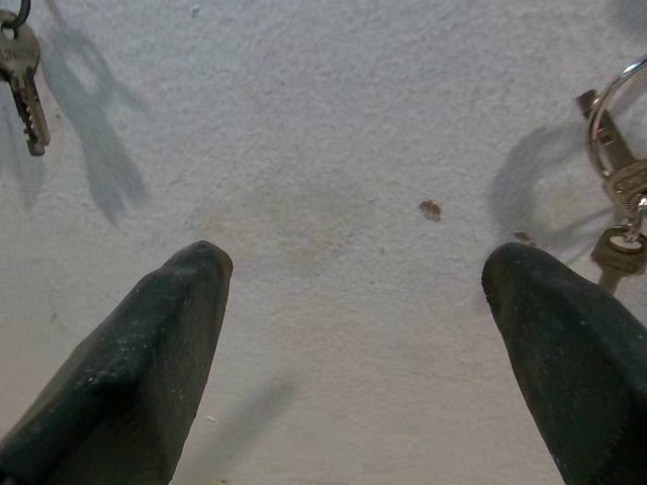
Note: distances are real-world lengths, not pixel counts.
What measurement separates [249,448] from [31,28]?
21.8 cm

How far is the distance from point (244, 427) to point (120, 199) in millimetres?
139

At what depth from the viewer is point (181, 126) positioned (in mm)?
142

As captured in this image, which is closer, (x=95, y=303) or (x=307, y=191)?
(x=307, y=191)

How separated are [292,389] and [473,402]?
0.083m

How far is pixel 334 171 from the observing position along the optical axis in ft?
0.459

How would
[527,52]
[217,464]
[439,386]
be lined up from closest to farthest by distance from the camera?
[527,52], [439,386], [217,464]

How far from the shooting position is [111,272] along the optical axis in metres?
0.185

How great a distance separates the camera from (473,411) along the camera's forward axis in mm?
177

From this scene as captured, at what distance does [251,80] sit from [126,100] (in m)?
0.047

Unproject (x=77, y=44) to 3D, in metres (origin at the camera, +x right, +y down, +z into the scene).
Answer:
(-0.081, -0.064, 0.135)

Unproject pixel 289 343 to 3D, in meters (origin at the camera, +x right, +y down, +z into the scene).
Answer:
(-0.015, 0.048, 0.185)

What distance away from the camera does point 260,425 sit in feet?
0.719

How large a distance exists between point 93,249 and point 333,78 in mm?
130

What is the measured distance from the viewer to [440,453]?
0.196 metres

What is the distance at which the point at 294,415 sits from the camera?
0.209 meters

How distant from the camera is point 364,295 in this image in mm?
161

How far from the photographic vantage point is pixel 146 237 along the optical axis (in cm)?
17.1

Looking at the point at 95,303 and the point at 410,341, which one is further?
the point at 95,303

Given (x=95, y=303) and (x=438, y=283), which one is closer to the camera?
(x=438, y=283)

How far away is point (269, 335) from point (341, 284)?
4.8 cm

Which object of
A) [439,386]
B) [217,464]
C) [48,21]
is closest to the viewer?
[48,21]

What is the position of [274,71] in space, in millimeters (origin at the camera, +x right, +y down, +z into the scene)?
(-15, -51, 126)
